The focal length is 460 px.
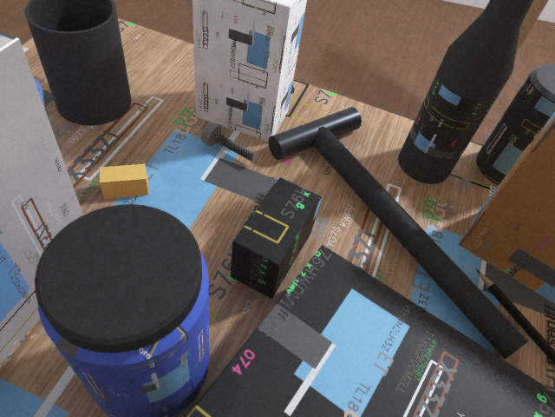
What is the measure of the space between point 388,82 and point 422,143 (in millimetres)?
1720

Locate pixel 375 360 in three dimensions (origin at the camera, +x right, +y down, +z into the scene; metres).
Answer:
(0.067, 0.104, 0.316)

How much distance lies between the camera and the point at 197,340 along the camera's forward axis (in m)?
0.263

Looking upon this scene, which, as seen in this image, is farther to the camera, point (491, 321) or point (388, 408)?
point (491, 321)

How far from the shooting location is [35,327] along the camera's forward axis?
361mm

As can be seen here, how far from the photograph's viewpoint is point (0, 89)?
24.4 cm

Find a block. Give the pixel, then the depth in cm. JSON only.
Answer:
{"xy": [123, 181], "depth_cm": 42.9}

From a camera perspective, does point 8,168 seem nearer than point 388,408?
Yes

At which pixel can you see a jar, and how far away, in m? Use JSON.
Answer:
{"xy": [128, 308], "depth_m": 0.221}

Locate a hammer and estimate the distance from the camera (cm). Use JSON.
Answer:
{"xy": [399, 223], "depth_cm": 43.7}

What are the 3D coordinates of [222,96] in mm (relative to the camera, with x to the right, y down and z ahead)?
(-59, -119, 490)

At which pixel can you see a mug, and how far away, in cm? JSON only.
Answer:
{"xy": [81, 58], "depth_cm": 43.5}

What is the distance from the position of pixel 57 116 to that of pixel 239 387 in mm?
368

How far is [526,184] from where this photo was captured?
373 mm

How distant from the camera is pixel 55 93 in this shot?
47.6cm

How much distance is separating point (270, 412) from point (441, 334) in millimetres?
137

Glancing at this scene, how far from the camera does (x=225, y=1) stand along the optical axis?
0.406m

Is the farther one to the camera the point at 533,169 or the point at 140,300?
the point at 533,169

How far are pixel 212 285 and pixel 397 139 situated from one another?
286mm

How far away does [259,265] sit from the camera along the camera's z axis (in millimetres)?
368

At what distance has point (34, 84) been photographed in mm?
265
